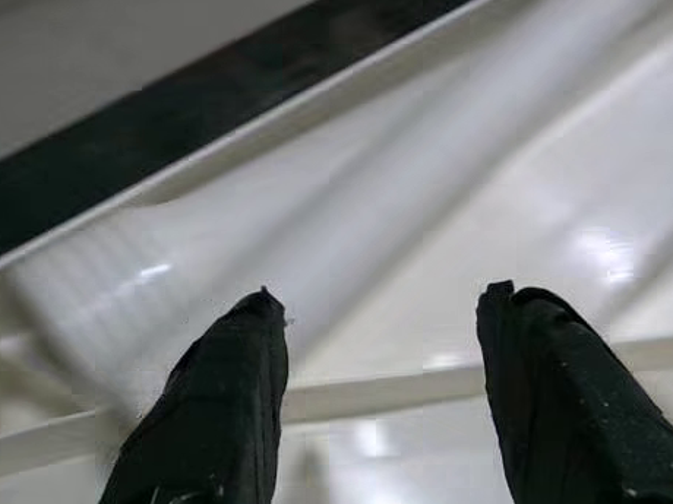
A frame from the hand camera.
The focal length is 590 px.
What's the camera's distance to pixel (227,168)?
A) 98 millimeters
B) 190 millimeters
B
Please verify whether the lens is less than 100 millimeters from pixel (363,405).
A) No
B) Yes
A
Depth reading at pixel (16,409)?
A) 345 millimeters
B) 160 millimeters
B
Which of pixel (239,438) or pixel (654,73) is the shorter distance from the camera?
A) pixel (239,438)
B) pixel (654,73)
A
